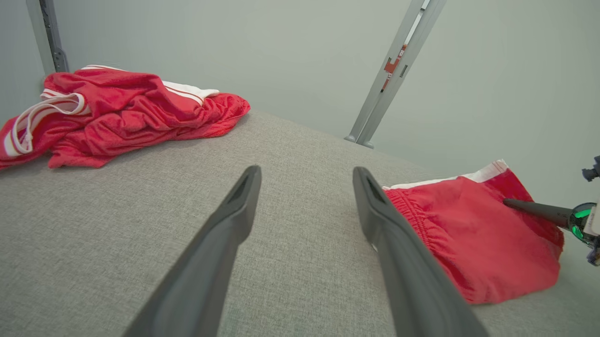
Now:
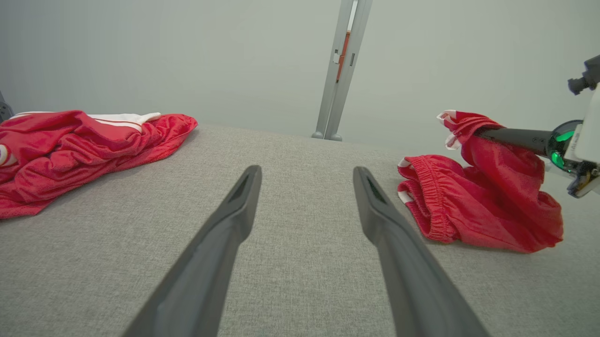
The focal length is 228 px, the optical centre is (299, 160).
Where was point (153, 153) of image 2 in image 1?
[211, 129]
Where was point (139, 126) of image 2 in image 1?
[201, 100]
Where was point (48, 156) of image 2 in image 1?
[119, 114]
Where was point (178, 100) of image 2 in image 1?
[223, 79]
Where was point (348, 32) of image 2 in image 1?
[404, 44]
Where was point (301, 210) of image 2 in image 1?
[349, 215]
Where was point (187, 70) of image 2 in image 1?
[238, 52]
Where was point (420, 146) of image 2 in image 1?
[451, 171]
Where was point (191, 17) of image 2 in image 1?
[255, 0]
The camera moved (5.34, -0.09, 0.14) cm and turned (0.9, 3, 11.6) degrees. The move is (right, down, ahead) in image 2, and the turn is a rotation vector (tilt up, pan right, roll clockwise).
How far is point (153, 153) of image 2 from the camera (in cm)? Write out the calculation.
Match in image 1: (211, 129)
Lens distortion: small
Without the rotation = (211, 129) rotated by (-0.9, -3, -11.6) degrees = (193, 152)
Shift in x = 193 - 153 = 40 px
Pixels from centre = 193 - 299 = -106 px
Depth = (focal length × move right - pixels from centre × move ahead) / shift = (228 × 5.34 - (-106) × 0.14) / 40 = (1217.52 - (-14.84)) / 40 = 1232.36 / 40 = 30.8 cm
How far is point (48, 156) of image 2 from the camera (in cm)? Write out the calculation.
Match in image 1: (119, 114)
Lens distortion: too large to triangulate
Depth by eye ≈ 22.9 cm
